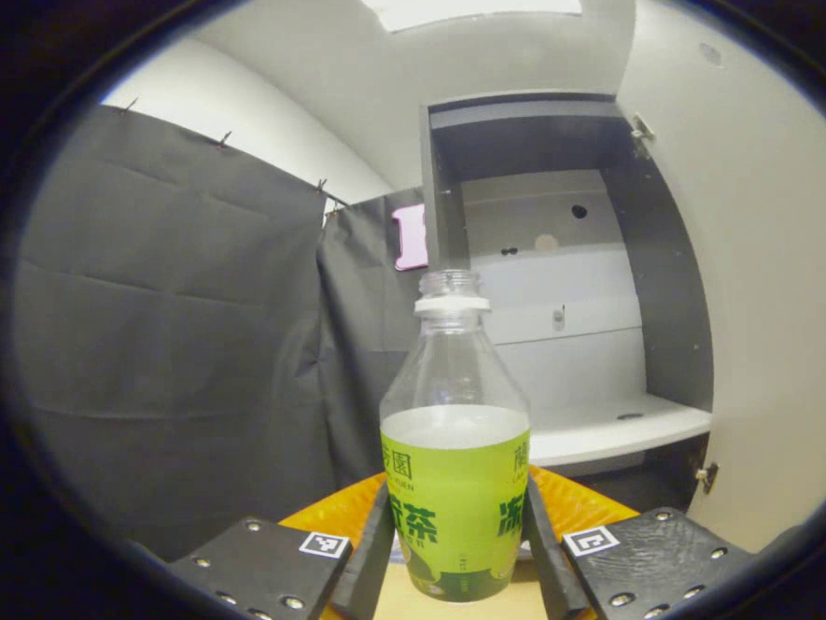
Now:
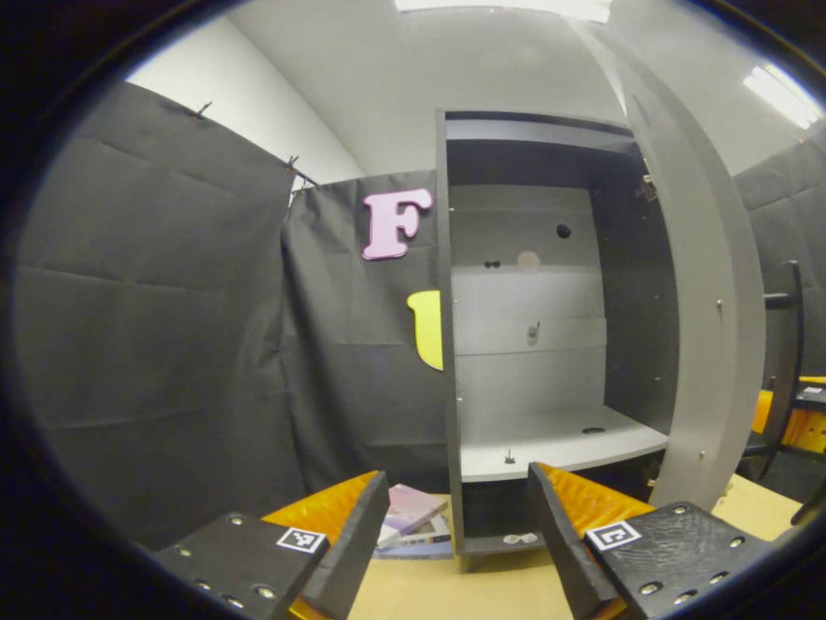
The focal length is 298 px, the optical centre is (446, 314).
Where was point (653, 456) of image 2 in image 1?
[699, 439]
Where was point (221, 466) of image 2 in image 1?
[252, 469]
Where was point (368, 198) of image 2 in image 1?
[396, 212]
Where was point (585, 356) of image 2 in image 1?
[620, 339]
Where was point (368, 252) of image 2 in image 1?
[399, 263]
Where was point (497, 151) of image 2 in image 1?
[487, 137]
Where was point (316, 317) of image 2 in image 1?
[353, 326]
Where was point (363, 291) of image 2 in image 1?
[396, 301]
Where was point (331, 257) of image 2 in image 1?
[365, 271]
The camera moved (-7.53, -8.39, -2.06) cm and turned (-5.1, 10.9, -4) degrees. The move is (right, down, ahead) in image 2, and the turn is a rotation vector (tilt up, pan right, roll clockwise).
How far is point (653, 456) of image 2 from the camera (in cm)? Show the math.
Match in image 1: (699, 439)
Lens distortion: too large to triangulate
Estimated depth: about 39.1 cm
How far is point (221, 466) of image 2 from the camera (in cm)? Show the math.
Match in image 1: (252, 469)
Lens distortion: too large to triangulate
Estimated depth: about 60.5 cm
